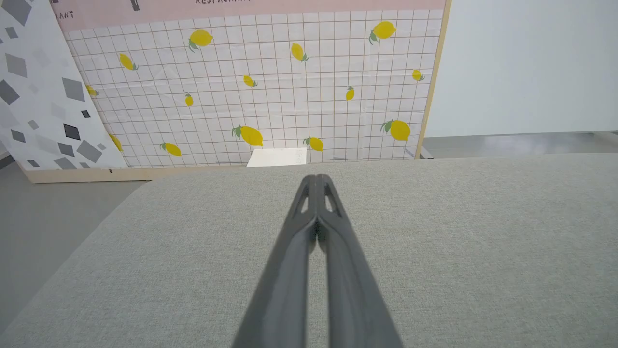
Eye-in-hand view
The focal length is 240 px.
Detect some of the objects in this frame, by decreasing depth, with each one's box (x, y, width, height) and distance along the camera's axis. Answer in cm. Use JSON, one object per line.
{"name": "white board", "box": [425, 0, 193, 137], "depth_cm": 97.6}
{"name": "white paper sheet", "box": [247, 147, 60, 20], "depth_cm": 91.9}
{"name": "white diamond-patterned sheet", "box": [65, 10, 378, 158], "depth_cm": 84.1}

